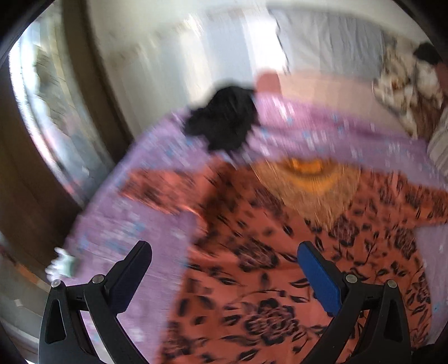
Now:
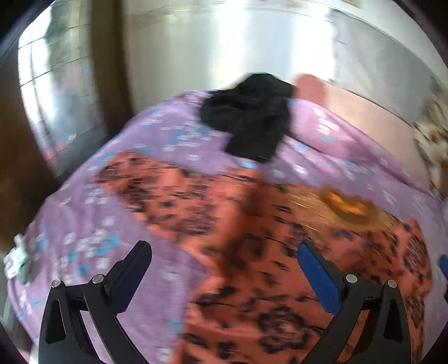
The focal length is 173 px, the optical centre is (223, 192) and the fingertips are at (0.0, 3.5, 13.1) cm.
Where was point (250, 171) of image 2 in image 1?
[226, 162]
